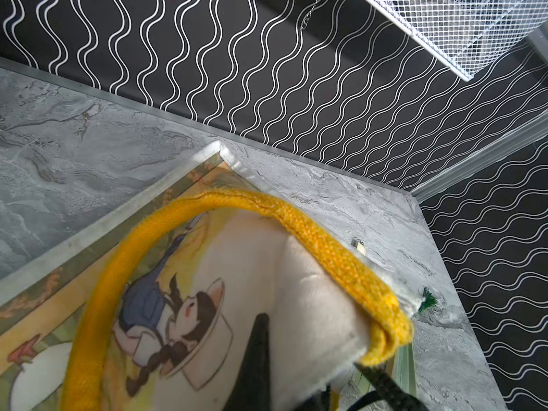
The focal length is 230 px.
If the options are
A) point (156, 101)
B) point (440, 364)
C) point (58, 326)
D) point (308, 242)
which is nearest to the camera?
point (308, 242)

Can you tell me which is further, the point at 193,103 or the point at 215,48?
the point at 193,103

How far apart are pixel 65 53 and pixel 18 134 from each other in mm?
145

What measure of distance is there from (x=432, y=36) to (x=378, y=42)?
16.3 centimetres

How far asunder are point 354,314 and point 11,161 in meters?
0.399

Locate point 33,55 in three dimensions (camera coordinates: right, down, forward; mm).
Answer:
(-365, -212, 338)

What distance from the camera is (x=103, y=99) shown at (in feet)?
1.182

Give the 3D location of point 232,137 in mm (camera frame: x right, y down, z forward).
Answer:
(-88, -136, 478)

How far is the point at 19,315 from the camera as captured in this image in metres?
0.225

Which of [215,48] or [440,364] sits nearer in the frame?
[215,48]

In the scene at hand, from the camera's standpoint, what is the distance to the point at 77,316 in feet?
0.795

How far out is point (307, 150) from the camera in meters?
0.569

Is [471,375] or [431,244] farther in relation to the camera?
[431,244]

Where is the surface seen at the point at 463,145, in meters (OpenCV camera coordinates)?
(0.508, -0.153, 0.607)

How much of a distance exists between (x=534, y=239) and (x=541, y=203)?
7.9 cm

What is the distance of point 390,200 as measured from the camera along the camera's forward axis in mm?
657

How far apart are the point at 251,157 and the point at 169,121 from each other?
0.159m

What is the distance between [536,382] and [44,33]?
42.14 inches

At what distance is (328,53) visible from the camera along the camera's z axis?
38.2 cm

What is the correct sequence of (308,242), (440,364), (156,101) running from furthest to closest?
(440,364) → (156,101) → (308,242)

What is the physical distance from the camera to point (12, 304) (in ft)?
0.742

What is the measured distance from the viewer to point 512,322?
1.788 feet

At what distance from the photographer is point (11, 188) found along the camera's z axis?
0.262 m
